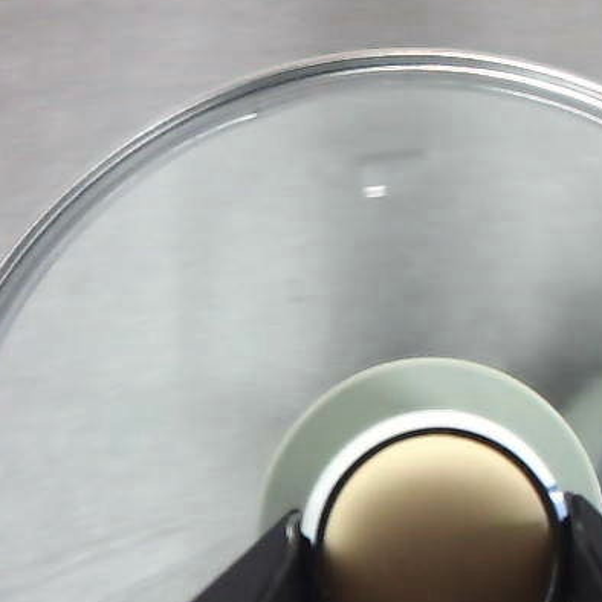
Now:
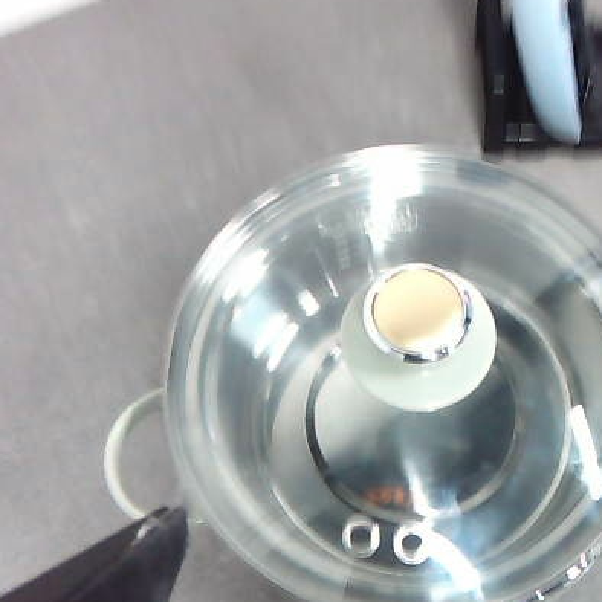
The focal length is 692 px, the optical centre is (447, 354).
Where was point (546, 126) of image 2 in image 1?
out of view
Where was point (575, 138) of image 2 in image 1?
out of view
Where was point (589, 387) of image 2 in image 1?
out of view
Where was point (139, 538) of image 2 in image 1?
on the gripper
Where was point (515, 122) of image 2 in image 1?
out of view
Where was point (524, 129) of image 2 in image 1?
out of view
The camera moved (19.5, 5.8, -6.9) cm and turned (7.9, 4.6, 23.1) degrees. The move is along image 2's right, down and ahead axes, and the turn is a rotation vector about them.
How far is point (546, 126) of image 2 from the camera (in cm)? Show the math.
Same point in image 1: out of view, so can't triangulate
Estimated depth ≈ 48.5 cm
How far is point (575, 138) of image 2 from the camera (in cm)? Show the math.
Same point in image 1: out of view, so can't triangulate
Estimated depth ≈ 49.2 cm
